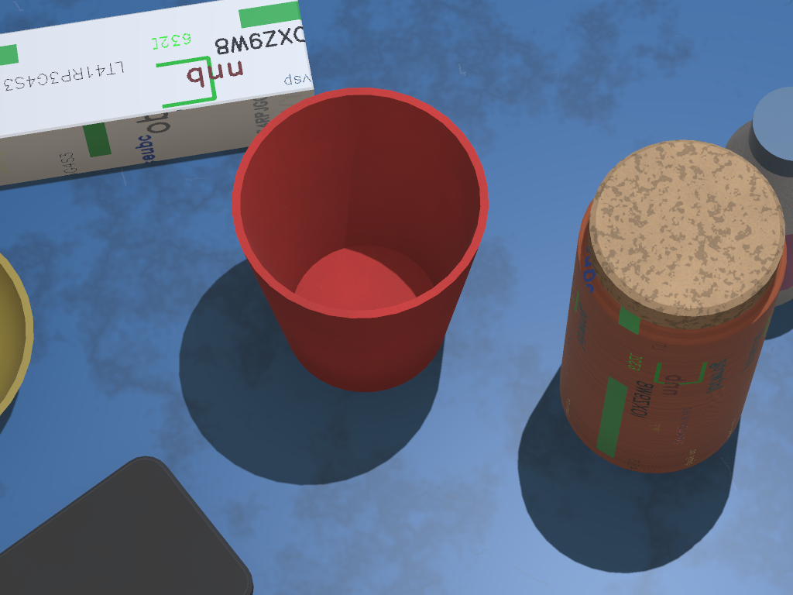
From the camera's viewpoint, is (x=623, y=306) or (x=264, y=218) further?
(x=264, y=218)

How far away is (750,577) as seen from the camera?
0.976 metres

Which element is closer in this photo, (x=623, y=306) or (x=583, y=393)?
(x=623, y=306)

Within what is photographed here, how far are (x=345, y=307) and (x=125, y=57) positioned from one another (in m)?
0.131

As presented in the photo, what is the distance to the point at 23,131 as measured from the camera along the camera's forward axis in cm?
100.9

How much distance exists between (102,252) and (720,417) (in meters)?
0.257

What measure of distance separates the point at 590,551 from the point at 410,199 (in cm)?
15.0

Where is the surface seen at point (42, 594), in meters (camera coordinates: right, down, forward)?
(-0.132, 0.111, 0.967)

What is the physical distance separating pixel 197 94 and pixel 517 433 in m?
0.182

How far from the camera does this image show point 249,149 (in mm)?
935

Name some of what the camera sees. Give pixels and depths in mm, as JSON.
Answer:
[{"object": "jar", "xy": [670, 304], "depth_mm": 857}]

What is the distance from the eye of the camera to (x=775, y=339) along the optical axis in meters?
1.015

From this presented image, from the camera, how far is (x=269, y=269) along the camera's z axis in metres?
0.974

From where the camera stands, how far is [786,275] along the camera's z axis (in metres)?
0.994

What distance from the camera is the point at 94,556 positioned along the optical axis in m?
0.972

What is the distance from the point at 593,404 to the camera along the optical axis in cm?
95.2

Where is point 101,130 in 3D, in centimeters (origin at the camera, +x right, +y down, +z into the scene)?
(-11.6, -6.5, 101.7)
